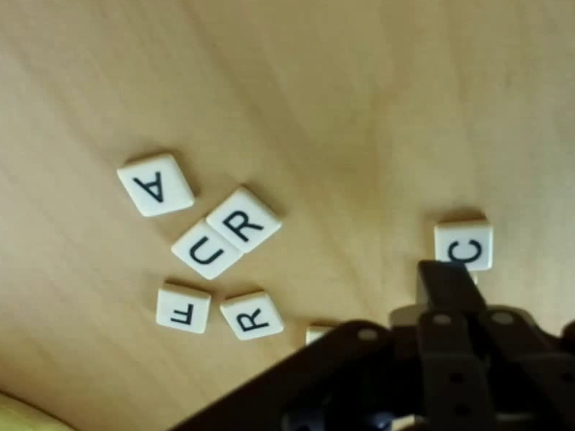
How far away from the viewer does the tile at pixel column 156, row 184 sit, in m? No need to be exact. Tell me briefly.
In camera coordinates, the tile at pixel column 156, row 184 has a depth of 0.18m.
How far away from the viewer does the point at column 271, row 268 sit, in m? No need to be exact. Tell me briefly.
In camera coordinates, the point at column 271, row 268 has a depth of 0.19m.
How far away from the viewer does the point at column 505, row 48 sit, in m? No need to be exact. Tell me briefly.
In camera coordinates, the point at column 505, row 48 has a depth of 0.14m.
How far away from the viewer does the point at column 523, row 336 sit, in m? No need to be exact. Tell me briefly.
In camera coordinates, the point at column 523, row 336 has a depth of 0.11m.
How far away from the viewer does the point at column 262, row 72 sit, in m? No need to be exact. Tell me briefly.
In camera coordinates, the point at column 262, row 72 has a depth of 0.15m.
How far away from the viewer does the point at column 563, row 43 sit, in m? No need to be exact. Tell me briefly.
In camera coordinates, the point at column 563, row 43 has a depth of 0.14m.
